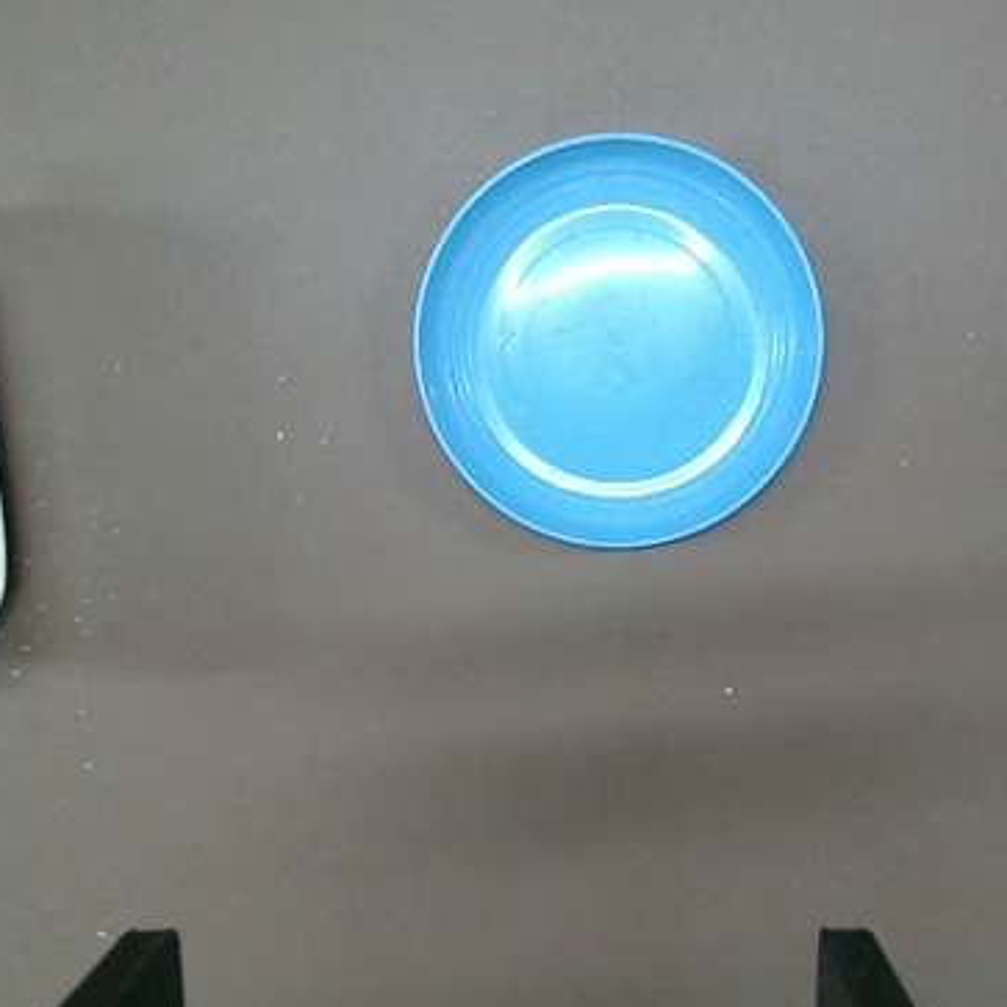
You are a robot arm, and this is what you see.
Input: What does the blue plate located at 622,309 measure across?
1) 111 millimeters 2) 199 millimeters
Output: 2)
